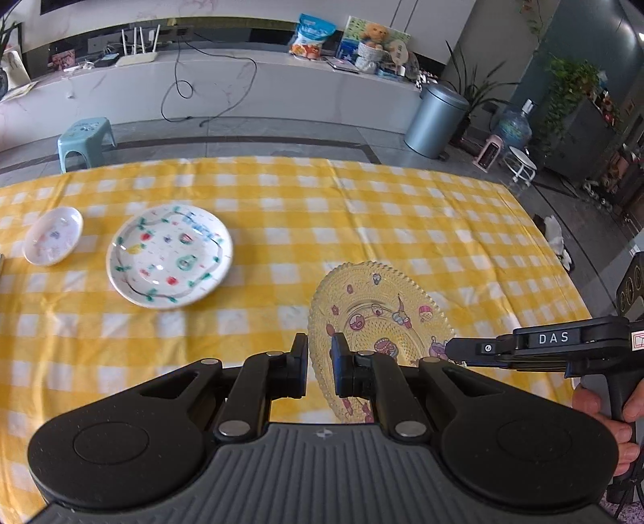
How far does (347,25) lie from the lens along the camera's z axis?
1201 mm

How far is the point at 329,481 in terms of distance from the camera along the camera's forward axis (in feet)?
0.15

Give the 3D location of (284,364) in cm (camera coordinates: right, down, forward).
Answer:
(-1.4, 3.5, 10.6)

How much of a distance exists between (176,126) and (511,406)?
147.7 cm

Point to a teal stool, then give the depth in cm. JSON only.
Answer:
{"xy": [85, 139], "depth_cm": 76.0}

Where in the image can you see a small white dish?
(52,236)

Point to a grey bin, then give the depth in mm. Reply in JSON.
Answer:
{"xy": [437, 121], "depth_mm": 1366}

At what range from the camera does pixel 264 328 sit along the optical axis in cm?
28.9

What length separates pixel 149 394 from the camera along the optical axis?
7.0cm

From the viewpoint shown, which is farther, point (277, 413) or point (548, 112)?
point (548, 112)

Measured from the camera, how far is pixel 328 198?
43.2 cm

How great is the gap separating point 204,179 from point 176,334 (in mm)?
238

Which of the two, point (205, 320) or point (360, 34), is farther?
point (360, 34)

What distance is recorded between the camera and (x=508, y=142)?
1.85 m

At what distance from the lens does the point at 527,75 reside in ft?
5.18

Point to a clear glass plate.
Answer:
(374,306)

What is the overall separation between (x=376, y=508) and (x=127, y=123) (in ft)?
5.24

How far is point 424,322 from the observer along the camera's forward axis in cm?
19.2

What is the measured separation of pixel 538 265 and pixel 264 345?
55.1 cm

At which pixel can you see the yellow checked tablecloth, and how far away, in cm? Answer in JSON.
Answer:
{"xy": [282, 202], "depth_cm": 40.3}

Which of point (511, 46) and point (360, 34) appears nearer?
point (360, 34)

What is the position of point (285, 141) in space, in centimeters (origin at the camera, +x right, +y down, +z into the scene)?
(-16.9, -56.9, 125.0)
